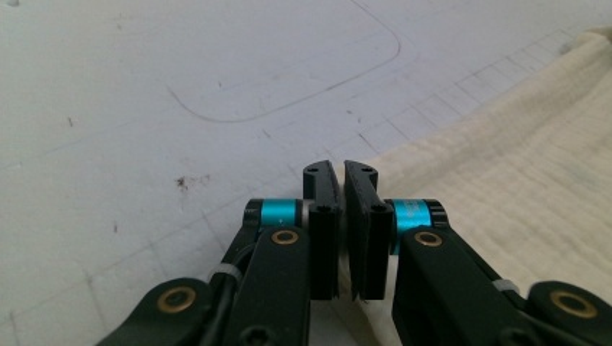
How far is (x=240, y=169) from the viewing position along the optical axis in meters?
0.130

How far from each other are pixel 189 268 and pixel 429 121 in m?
0.132

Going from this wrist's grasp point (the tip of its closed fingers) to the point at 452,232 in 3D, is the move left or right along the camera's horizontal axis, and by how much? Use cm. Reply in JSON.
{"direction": "right", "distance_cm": 2.7}

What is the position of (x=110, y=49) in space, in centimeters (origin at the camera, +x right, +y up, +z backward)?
(-10.1, 6.4, -16.1)

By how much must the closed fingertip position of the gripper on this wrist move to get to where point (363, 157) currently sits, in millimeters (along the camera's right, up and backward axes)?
(16, 14, -28)

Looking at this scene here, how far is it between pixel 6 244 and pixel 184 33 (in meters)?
0.130

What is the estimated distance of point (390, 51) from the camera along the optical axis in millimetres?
194

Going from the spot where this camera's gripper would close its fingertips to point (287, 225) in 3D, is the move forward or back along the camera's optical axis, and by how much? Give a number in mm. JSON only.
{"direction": "back", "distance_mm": 32}

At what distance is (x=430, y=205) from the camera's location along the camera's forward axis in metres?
0.084

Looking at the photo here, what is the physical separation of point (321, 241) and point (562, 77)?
0.205 m

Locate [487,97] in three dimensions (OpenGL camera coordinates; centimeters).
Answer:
(10.5, 4.4, -18.1)

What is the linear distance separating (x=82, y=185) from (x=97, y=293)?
43 millimetres

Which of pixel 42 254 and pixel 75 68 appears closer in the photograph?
pixel 42 254

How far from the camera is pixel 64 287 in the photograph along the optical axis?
0.317ft

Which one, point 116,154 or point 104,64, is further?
point 104,64

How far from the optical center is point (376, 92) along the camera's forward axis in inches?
6.68

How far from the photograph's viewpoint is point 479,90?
18.5 centimetres

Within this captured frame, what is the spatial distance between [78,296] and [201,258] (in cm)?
3.7

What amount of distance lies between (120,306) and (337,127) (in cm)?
11.0

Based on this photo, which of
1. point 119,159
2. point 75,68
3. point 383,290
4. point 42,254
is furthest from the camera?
point 75,68

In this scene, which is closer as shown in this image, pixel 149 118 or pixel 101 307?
pixel 101 307

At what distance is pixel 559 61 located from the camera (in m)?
0.200

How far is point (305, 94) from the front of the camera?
0.161m

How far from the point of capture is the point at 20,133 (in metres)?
0.125

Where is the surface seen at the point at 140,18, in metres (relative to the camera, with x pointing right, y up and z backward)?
(-0.095, 0.089, -0.179)

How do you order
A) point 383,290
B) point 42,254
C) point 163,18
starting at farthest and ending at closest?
point 163,18, point 42,254, point 383,290

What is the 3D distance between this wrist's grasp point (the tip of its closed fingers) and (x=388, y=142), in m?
0.053
